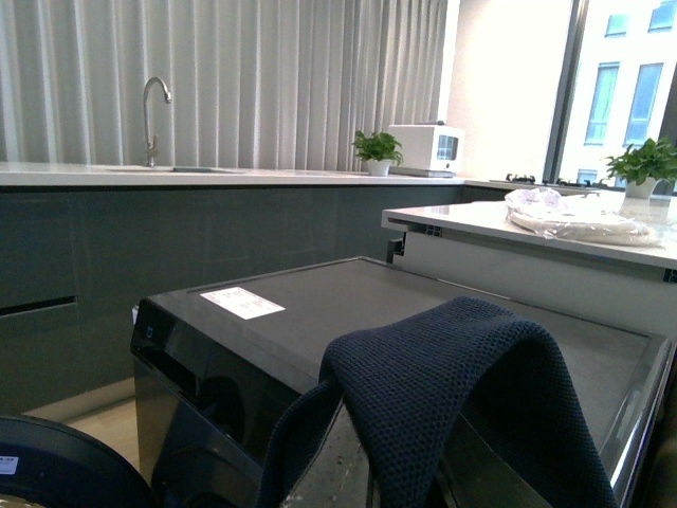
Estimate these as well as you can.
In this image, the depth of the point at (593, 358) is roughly 55.8 centimeters.
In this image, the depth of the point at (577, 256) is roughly 75.5 centimeters.
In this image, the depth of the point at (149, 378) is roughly 61.0 centimeters.
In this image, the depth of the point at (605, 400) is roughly 45.3 centimeters.
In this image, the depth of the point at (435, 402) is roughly 6.9 centimeters.
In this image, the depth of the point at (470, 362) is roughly 7.6 centimeters.
